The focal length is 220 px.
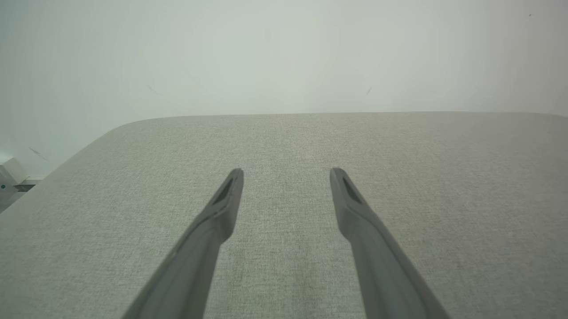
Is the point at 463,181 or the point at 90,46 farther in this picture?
the point at 90,46

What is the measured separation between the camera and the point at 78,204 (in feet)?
0.766

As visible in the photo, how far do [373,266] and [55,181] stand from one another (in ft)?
1.316

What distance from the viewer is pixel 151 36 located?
0.505 metres

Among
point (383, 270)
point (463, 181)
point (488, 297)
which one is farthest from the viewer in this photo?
point (463, 181)

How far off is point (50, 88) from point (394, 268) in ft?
2.866

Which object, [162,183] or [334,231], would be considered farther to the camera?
[162,183]

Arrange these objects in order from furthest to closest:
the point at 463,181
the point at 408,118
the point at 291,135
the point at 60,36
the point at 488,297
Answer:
the point at 60,36
the point at 408,118
the point at 291,135
the point at 463,181
the point at 488,297

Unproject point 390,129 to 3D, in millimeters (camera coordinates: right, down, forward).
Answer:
(178, -69, 356)

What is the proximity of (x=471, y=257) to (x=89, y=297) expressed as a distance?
0.312 metres

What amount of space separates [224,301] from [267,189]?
0.115 meters

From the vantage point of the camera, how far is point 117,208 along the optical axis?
224mm

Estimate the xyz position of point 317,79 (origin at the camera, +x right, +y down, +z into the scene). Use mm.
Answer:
(90, -246, 571)

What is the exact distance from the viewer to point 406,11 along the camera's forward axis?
48.7 centimetres

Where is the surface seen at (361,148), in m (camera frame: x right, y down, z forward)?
(0.110, -0.032, 0.303)

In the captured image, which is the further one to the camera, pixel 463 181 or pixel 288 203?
pixel 463 181

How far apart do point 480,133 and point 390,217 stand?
28.5cm

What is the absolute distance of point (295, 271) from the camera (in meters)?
0.171

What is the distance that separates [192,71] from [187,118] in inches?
7.87

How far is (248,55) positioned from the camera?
536 millimetres

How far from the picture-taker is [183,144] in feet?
1.076

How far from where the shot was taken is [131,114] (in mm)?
602

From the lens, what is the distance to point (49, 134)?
2.031ft
